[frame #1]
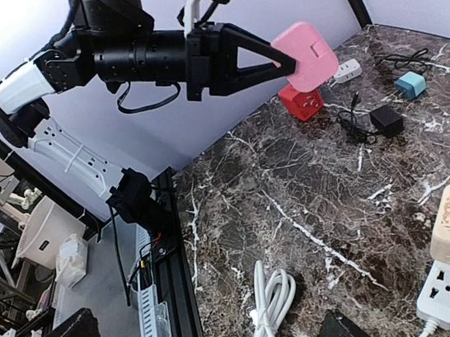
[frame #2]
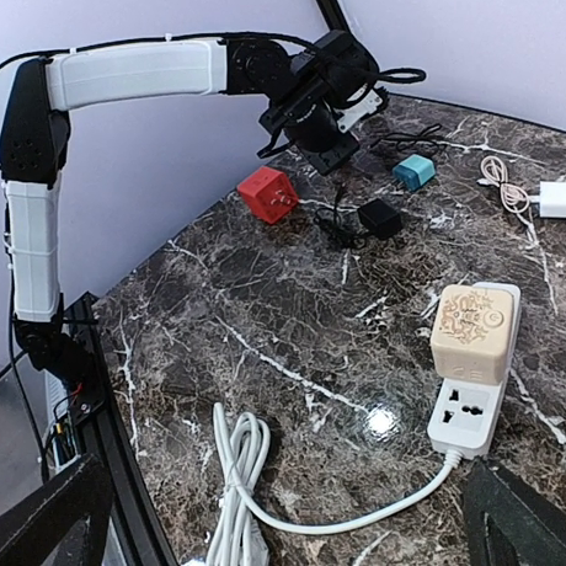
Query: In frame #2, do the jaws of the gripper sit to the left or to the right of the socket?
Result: Left
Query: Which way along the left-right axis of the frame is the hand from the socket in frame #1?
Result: Left
